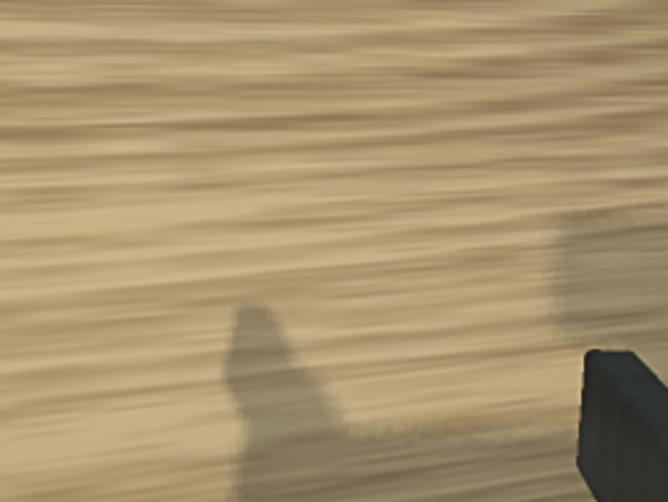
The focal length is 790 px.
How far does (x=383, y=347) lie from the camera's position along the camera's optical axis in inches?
12.30

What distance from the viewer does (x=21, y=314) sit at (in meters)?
0.285

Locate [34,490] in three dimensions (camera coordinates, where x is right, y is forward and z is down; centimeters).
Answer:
(-9.9, 27.0, 7.8)

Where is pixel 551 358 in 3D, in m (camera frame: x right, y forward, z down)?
(0.090, 0.328, 0.043)

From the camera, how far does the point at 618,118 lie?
1.226ft

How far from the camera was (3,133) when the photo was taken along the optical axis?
0.992 feet

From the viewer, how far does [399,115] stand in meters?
0.346

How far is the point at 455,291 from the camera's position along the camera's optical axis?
32.7 centimetres

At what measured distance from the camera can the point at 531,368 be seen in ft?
1.064

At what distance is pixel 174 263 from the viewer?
30.3 cm

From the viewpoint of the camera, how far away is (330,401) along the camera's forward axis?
30.2 cm
